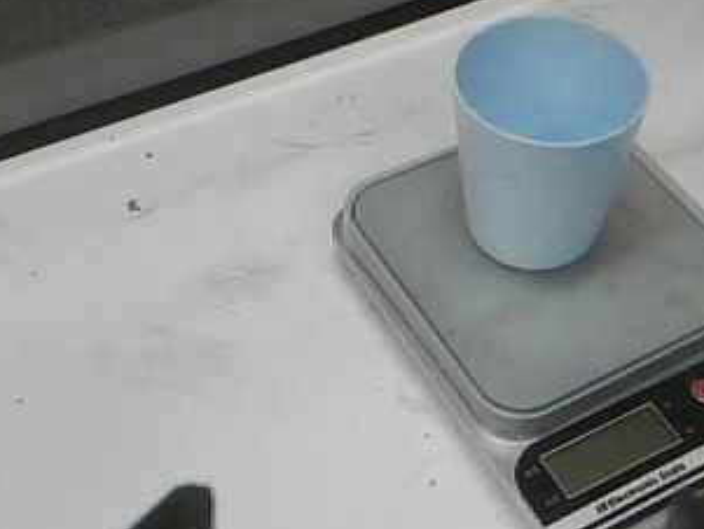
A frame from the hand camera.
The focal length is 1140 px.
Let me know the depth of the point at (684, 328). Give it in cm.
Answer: 45.4 centimeters
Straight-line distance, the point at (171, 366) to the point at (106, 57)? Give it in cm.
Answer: 17.2 centimeters
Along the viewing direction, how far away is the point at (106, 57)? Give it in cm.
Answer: 58.0 centimeters
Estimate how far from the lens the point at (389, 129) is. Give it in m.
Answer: 0.594 meters
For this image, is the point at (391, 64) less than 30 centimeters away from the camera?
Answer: nope
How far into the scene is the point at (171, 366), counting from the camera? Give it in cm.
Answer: 49.7 centimeters
